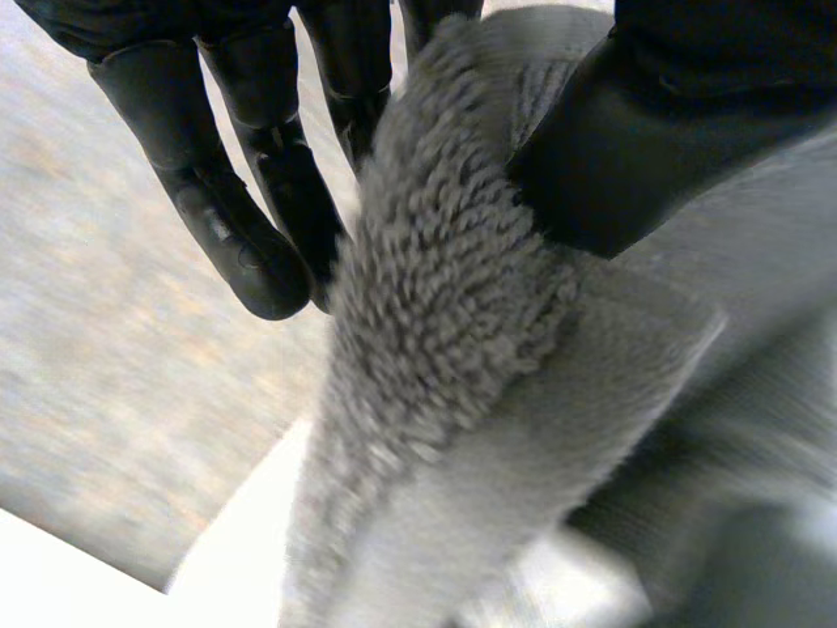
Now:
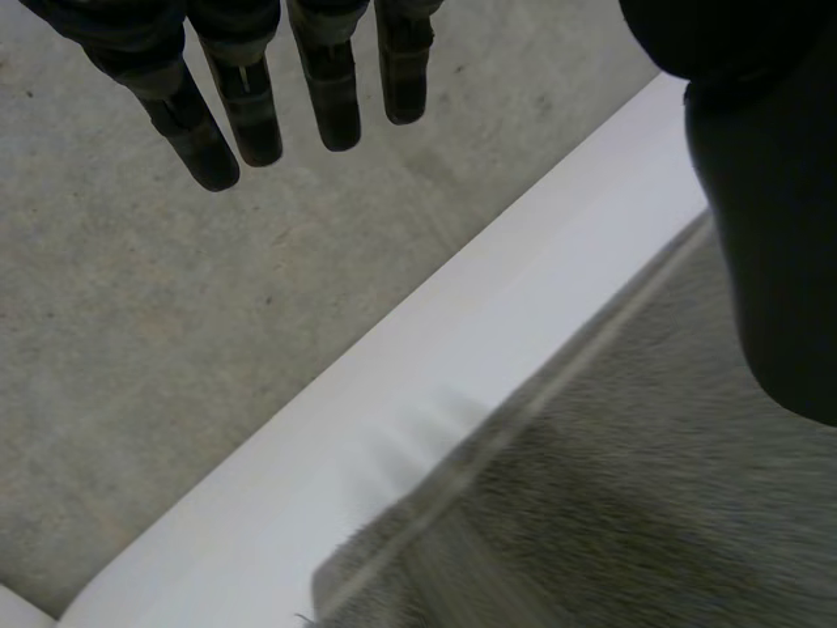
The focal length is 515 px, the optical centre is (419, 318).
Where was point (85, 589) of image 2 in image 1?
[181, 567]
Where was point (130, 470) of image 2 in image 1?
[198, 469]
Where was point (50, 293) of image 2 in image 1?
[109, 335]
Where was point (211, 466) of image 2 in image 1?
[264, 458]
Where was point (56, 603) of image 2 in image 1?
[161, 580]
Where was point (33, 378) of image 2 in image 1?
[109, 406]
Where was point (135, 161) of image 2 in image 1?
[156, 213]
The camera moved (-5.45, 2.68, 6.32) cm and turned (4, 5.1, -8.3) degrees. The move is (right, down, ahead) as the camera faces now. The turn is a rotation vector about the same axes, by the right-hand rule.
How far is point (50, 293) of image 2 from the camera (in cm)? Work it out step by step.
Same point in image 1: (109, 335)
Lens distortion: small
With the camera's turn undone = (109, 335) rotated by (-4, -5.1, 8.3) degrees = (41, 322)
Shift in y = 322 - 293 = 29 px
Pixels from centre = 322 - 318 = 4 px
Depth = (focal length × move down - pixels from centre × move ahead) / shift = (515 × 2.68 - 4 × 6.32) / 29 = (1380.2 - 25.28) / 29 = 1354.92 / 29 = 46.7 cm
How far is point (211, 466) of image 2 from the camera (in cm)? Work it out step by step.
Same point in image 1: (264, 458)
Lens distortion: small
With the camera's turn undone = (264, 458) rotated by (-4, -5.1, 8.3) degrees = (186, 474)
Shift in x = 186 - 211 = -25 px
Pixels from centre = 186 - 419 = -233 px
Depth = (focal length × move right - pixels from centre × move ahead) / shift = (515 × (-5.45) - (-233) × 6.32) / (-25) = (-2806.75 - (-1472.56)) / (-25) = -1334.19 / (-25) = 53.4 cm
